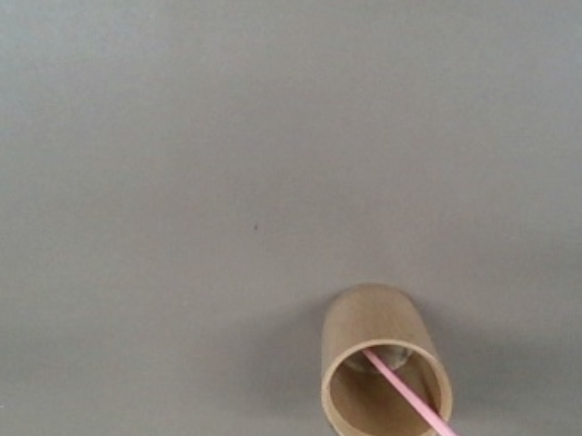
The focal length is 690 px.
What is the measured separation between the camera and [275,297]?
546 mm

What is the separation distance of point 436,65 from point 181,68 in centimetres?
18.8

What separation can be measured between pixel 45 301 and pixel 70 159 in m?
0.12

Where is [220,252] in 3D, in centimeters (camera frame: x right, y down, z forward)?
(-5.5, 2.8, 54.2)

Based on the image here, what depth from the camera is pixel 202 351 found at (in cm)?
55.8

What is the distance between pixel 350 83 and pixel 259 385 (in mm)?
250

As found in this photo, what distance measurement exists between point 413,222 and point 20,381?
34.8 cm

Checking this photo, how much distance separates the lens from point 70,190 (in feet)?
1.76

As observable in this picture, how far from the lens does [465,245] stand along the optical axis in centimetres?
53.1

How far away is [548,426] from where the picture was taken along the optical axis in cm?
55.5

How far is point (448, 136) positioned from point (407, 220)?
70 millimetres

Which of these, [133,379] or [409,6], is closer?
[409,6]

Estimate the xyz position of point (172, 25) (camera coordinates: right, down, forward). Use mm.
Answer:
(-87, -140, 511)

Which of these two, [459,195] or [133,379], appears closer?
[459,195]

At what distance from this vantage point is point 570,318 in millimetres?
538

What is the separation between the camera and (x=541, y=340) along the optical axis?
54.2 centimetres

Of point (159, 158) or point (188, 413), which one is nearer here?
point (159, 158)

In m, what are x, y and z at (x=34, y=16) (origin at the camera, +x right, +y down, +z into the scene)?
(-0.190, -0.148, 0.515)

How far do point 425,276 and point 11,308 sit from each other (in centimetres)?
33.4

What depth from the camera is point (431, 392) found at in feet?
1.50

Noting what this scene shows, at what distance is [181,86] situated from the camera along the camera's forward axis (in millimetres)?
519
